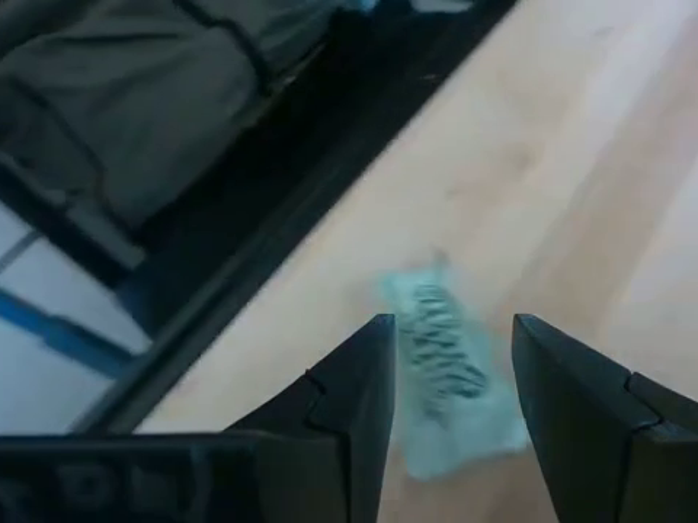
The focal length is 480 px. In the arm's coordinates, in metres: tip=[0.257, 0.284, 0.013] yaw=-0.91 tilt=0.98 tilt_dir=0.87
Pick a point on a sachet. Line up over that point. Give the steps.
Sachet: at (448, 381)
Spot straight below the gripper: (477, 364)
Offset right in the picture ≈ -0.007 m
Offset up in the picture ≈ -0.003 m
Picture right, in the arm's axes = (cos(yaw), sin(yaw)) = (cos(-0.91), sin(-0.91)) = (0.614, -0.790)
Picture up, in the arm's axes = (-sin(yaw), cos(yaw)) = (0.790, 0.614)
Move = offset right · picture right + offset up · picture up = -0.007 · (0.614, -0.790) + (-0.003) · (0.790, 0.614) = (-0.007, 0.004) m
Goal = tip + move = (0.257, 0.284) + (-0.007, 0.004) = (0.250, 0.288) m
Distance to move = √((-0.007)² + 0.004²) = 0.008 m
Lined up before moving (within 0.02 m)? 0.008 < 0.02, so yes
